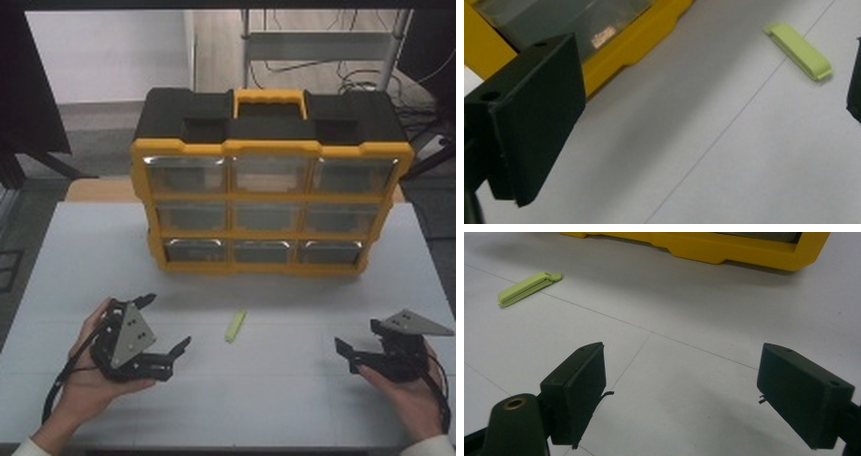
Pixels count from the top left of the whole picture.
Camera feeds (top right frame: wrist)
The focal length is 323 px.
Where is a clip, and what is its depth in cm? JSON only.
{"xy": [800, 49], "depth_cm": 21.8}
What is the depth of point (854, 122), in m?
0.186
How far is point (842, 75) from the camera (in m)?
0.209
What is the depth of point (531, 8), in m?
0.208
